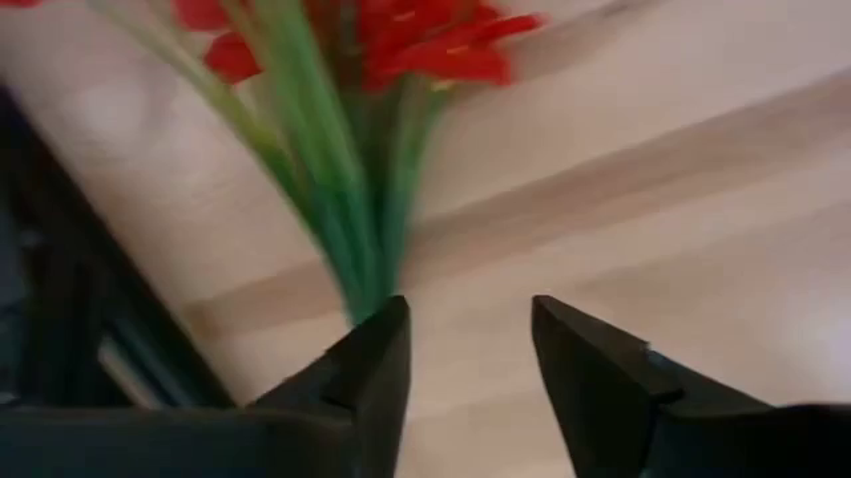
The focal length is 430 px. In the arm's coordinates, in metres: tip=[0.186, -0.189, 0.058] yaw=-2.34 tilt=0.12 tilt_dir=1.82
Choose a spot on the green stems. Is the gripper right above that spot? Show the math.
Green stems: at (349, 227)
Spot straight below the gripper: (465, 214)
Error right in the picture ≈ -0.042 m
Error up in the picture ≈ 0.004 m
Picture right, in the arm's axes = (cos(yaw), sin(yaw)) = (cos(-2.34), sin(-2.34)) = (-0.696, -0.718)
Picture up, in the arm's axes = (-sin(yaw), cos(yaw)) = (0.718, -0.696)
Move = error right × picture right + error up × picture up = -0.042 × (-0.696, -0.718) + 0.004 × (0.718, -0.696) = (0.032, 0.027) m
Goal = tip + move = (0.186, -0.189) + (0.032, 0.027) = (0.218, -0.162) m
Length of the move = √(0.032² + 0.027²) = 0.042 m
Lined up (within 0.02 m)? 0.042 ≥ 0.02, so no
